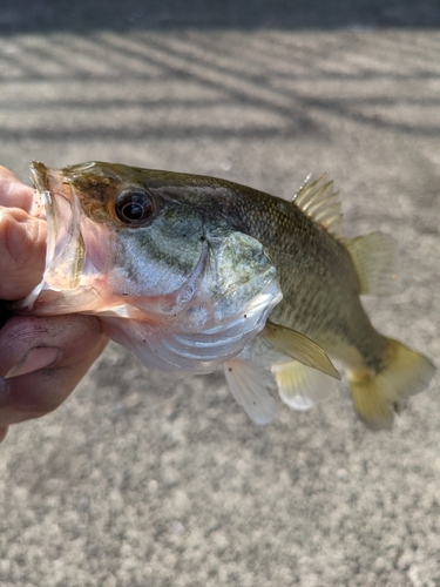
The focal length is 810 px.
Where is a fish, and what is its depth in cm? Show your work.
Pixel: (225, 284)
Endpoints: (35, 210), (433, 365)
Apparent size = √((433 - 35)² + (365 - 210)²) = 427 px
Real size ≈ 12.0 cm
Distance = focal length × real size / apparent size = 810 × 12.0 / 427 = 22.8 cm
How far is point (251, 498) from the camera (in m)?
0.332
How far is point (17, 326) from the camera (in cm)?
22.8
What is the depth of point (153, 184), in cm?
22.7
